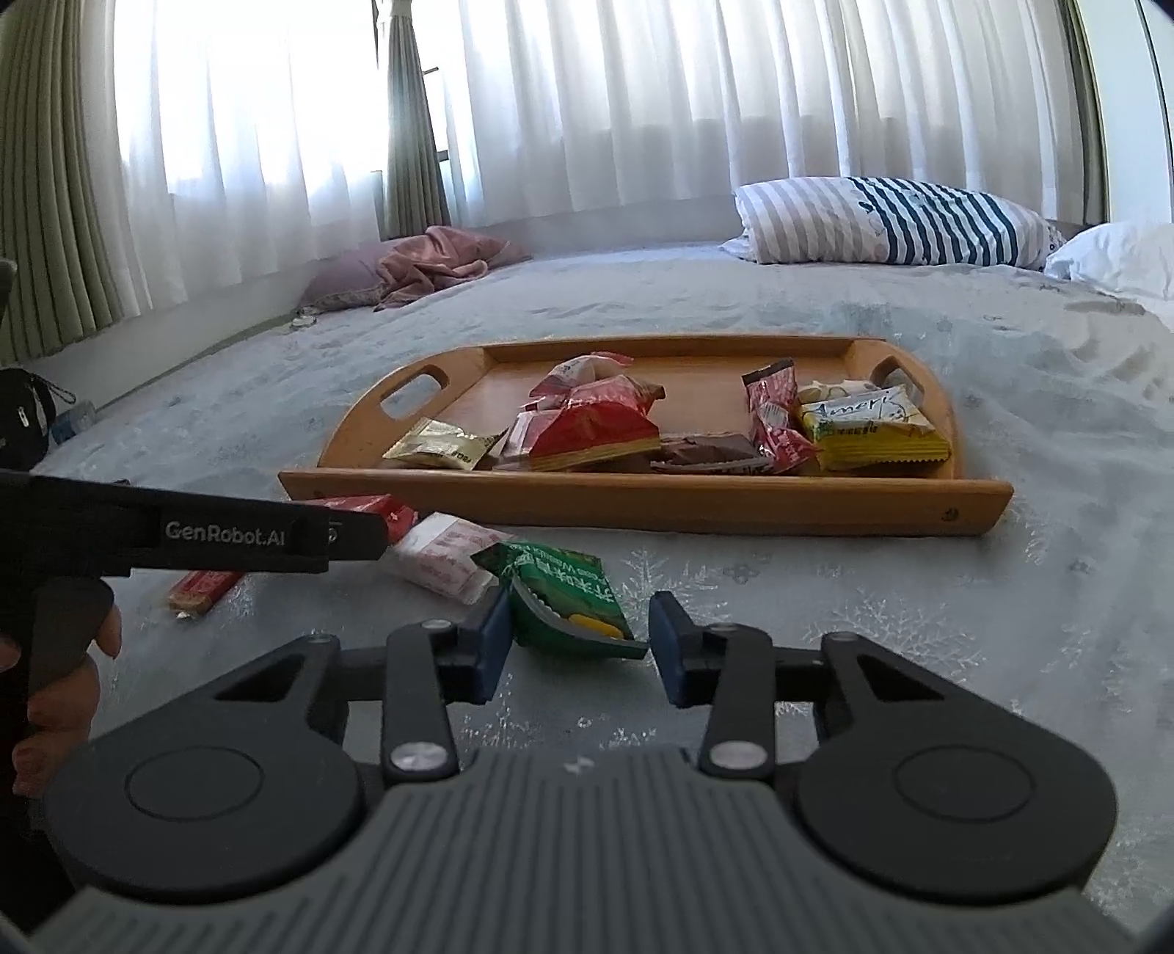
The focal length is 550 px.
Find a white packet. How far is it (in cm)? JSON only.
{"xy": [438, 548], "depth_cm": 18.9}
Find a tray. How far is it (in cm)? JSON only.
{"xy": [486, 382], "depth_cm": 43.8}
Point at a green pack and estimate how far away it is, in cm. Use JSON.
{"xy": [552, 584], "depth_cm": 14.4}
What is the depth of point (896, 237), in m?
0.988
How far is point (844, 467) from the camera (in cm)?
23.2
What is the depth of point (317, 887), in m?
0.034
